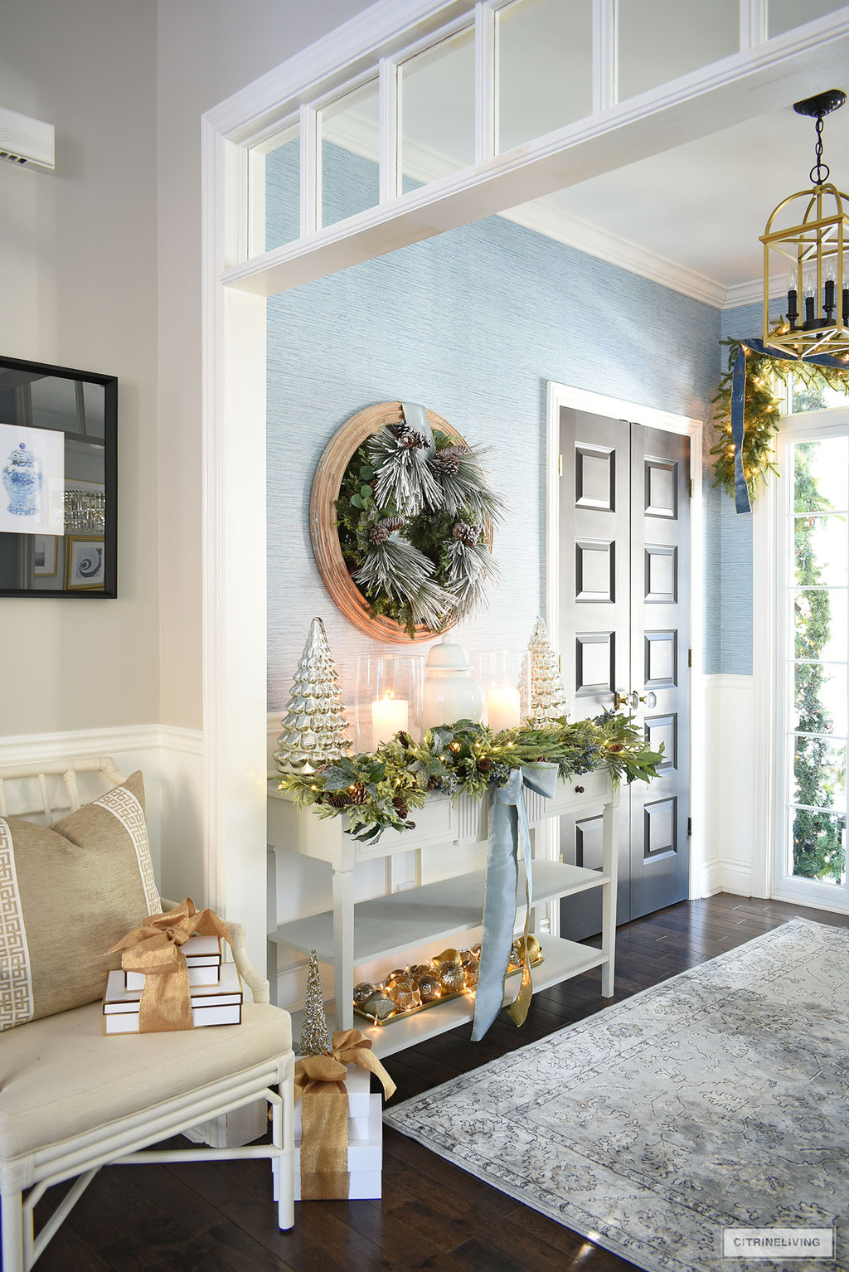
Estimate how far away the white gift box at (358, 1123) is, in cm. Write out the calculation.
Edge pixels: (352, 1063), (352, 1199)
Physical span ≈ 29.9 cm
Apparent span = 1199 - 1063 = 136 px
Focal length ≈ 950 px
Depth = focal length · physical span / apparent span = 950 · 29.9 / 136 = 208.9 cm
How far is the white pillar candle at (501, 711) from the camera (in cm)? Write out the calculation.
Edge pixels: (503, 686), (503, 729)
Physical span ≈ 14.4 cm
Apparent span = 729 - 686 = 43 px
Depth = focal length · physical span / apparent span = 950 · 14.4 / 43 = 318.1 cm
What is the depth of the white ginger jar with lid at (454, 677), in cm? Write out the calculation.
Edge pixels: (449, 634), (449, 723)
Physical span ≈ 27.5 cm
Apparent span = 723 - 634 = 89 px
Depth = focal length · physical span / apparent span = 950 · 27.5 / 89 = 293.5 cm
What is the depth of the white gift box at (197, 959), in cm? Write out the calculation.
Edge pixels: (125, 974), (219, 968)
Physical span ≈ 19.2 cm
Apparent span = √((219 - 125)² + (974 - 968)²) = 94 px
Depth = focal length · physical span / apparent span = 950 · 19.2 / 94 = 194.0 cm
